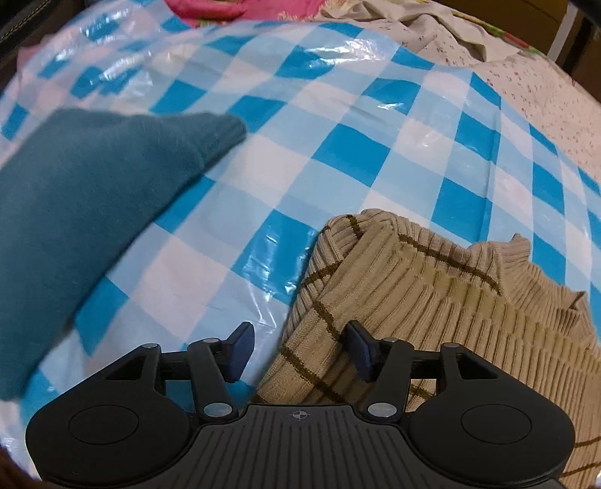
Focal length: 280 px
**Question:** Please estimate how far pixel <515, 233> lies from pixel <84, 260>. Report lengths in inches. Leave out the unit.
**Answer:** 14.1

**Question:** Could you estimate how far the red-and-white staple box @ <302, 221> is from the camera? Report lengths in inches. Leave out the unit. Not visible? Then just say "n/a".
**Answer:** n/a

**Question:** Give a pixel on any sweater, and its distance along the optical axis in inches. Not visible? Then just say "n/a".
**Answer:** <431, 293>, 6.7 in

**Question:** How far from the camera would you say the teal garment @ <75, 187> is? Report lengths in inches. Leave out the unit. Not visible? Then just say "n/a".
**Answer:** 5.7

